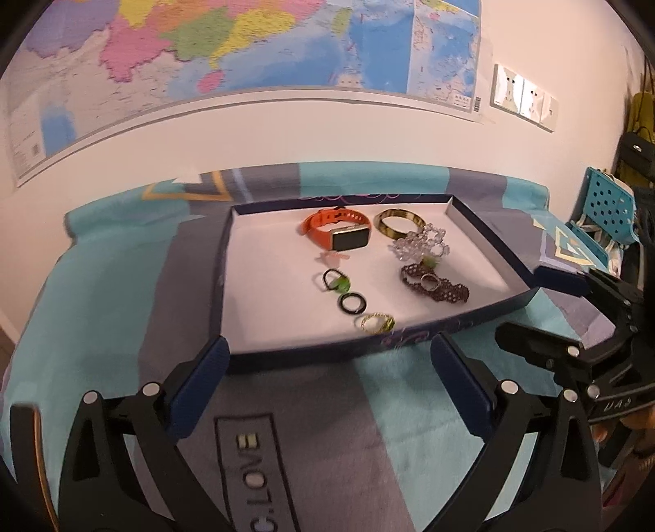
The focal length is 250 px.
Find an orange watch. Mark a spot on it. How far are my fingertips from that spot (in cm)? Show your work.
Where the fingertips would meet: pixel (328, 329), depth ~ 13.1 cm
Orange watch: pixel (342, 239), depth ~ 24.7 cm
Ahead = object depth - fingertip depth = 24.7 - 13.1 = 11.6 cm
Right of the fingertips ~ 1.3 cm
Down from the fingertips ~ -6.0 cm
Straight-line distance = sqrt(ahead**2 + right**2 + down**2) = sqrt(11.6**2 + 1.3**2 + (-6.0)**2) = 13.1 cm
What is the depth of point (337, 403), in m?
0.146
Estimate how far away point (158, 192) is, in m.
0.292
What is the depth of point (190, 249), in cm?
24.8
